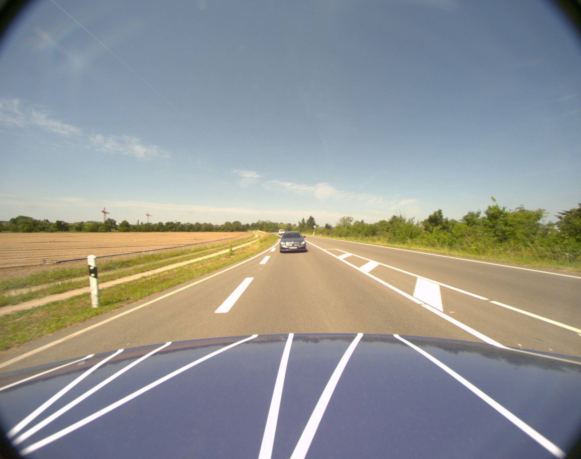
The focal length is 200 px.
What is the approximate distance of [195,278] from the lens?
7534 millimetres

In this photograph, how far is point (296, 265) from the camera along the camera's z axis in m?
9.76

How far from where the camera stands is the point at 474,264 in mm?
8903

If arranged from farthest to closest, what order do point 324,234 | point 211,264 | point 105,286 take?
point 324,234, point 211,264, point 105,286

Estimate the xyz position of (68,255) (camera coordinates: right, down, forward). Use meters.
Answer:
(-17.21, 1.84, 15.74)

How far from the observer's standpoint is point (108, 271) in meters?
9.75

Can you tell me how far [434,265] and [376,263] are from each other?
2.37 meters

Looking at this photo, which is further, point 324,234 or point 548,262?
point 324,234

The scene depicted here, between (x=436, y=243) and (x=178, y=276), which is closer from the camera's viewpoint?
(x=178, y=276)

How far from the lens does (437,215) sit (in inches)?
1139

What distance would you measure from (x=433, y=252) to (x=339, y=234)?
96.3ft

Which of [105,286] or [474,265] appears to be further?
[474,265]

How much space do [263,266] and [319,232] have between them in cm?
4850

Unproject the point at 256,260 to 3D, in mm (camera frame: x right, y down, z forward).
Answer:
(-2057, 1651, 11894)

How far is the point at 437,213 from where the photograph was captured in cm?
2997

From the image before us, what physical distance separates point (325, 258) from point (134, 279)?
9148 millimetres

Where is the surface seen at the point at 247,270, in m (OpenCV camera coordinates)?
(-1.91, 1.68, 8.84)

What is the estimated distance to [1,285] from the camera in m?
6.70

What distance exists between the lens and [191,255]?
554 inches

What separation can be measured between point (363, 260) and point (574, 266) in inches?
320

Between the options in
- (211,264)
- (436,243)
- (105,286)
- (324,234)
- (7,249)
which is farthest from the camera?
(324,234)

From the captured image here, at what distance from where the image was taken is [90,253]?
17.4 metres

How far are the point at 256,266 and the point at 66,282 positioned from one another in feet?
24.0
